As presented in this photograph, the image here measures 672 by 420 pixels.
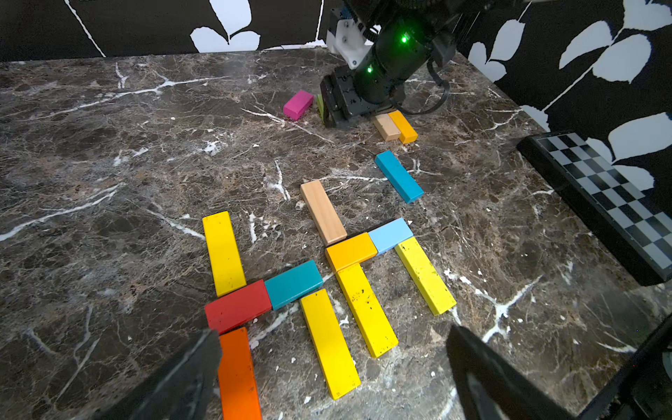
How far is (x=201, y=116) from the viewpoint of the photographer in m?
0.381

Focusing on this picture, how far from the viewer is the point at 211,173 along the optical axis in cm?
33.0

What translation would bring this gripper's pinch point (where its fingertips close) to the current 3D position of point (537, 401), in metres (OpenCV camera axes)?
(0.051, -0.005, -0.037)

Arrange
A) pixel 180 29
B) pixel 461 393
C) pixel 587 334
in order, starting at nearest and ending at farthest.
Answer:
1. pixel 461 393
2. pixel 587 334
3. pixel 180 29

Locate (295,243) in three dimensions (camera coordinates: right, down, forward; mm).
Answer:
(-43, 47, 299)

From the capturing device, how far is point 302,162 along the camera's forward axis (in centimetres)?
36.9

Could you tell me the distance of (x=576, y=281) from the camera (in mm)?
347

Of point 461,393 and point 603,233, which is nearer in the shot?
point 461,393

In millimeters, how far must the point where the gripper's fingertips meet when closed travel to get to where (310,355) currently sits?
174

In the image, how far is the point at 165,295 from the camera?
24.4 cm

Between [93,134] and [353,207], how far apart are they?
377 mm

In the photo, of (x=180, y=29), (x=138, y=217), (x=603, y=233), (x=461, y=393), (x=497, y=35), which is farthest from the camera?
(x=497, y=35)

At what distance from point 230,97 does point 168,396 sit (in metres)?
0.436

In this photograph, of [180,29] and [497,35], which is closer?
[180,29]

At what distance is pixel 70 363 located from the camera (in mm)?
206

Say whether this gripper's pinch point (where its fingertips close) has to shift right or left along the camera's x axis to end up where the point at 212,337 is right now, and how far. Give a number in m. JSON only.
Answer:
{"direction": "left", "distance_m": 0.045}

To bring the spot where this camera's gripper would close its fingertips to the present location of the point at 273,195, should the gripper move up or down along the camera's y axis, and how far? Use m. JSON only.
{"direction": "up", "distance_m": 0.061}

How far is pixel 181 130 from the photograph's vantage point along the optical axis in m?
0.359

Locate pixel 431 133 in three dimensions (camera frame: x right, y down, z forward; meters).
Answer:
(0.200, -0.129, 0.465)

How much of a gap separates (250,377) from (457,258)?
28.6cm

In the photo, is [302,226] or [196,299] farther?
[302,226]

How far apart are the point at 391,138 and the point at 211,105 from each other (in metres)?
0.315

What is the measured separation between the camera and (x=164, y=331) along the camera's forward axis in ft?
0.752

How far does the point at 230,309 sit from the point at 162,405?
0.604 feet

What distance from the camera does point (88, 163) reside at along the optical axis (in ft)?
0.999

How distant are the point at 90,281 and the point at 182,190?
12.5 centimetres

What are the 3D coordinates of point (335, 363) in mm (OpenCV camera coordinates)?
(5, 145, 229)
